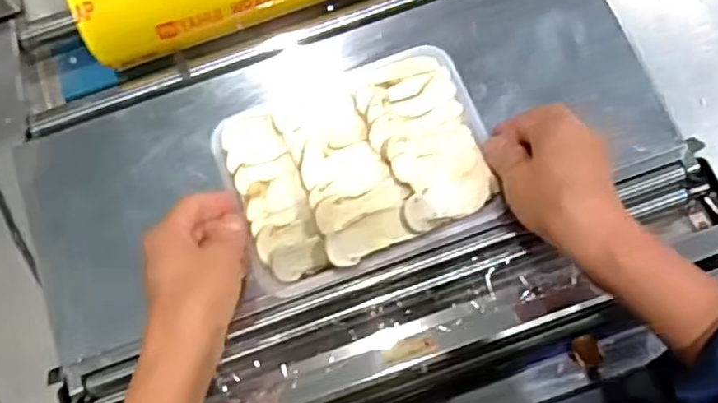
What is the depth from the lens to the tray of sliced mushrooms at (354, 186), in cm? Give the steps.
Edges: (244, 214), (476, 114)
Actual size parallel to the image plane ≈ 17.5 cm
Size in the image = √((476 − 244)² + (214 − 114)²) = 253 px
Focal length ≈ 640 px
Distance = focal length × actual size ÷ size in the image = 640 × 17.5 ÷ 253 = 44.3 cm
